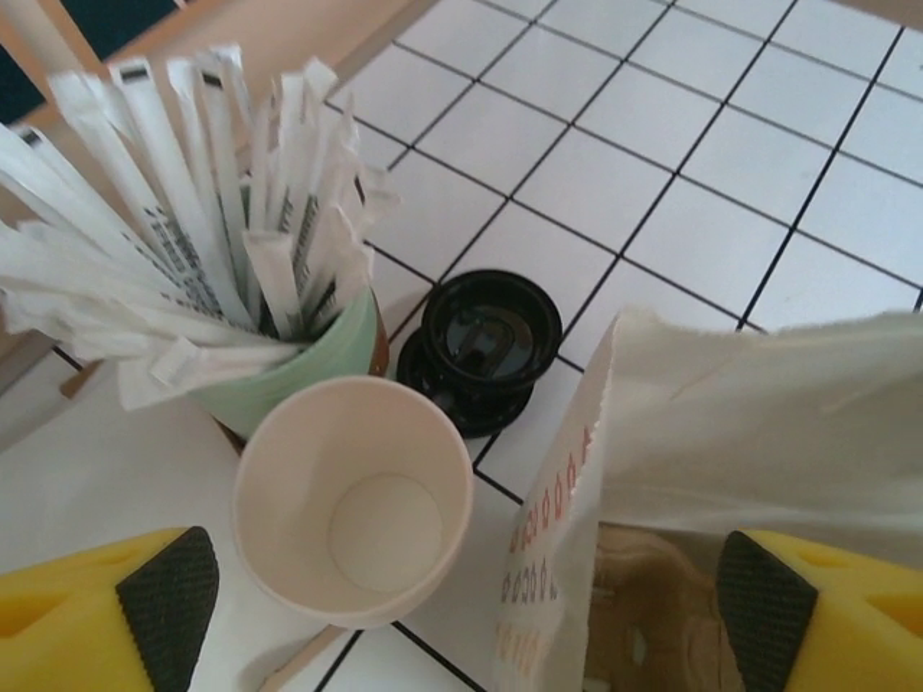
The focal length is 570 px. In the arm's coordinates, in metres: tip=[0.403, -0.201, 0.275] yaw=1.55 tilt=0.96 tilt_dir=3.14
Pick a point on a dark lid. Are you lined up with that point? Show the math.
Dark lid: pixel (492, 330)
Spot straight below the gripper: (471, 627)
Gap right in the image ~ 0.014 m
Gap up in the image ~ 0.179 m
Image right, in the arm's axes = (cos(yaw), sin(yaw)) = (cos(1.55), sin(1.55)) = (0.021, 1.000)
Image up, in the arm's axes = (-sin(yaw), cos(yaw)) = (-1.000, 0.021)
Move = gap right * image right + gap up * image up = 0.014 * (0.021, 1.000) + 0.179 * (-1.000, 0.021) = (-0.179, 0.018) m
Target = tip + move = (0.403, -0.201) + (-0.179, 0.018) = (0.224, -0.183) m
Length of the move = sqrt((-0.179)**2 + 0.018**2) = 0.180 m
Lined up (within 0.02 m)? 0.180 >= 0.02, so no
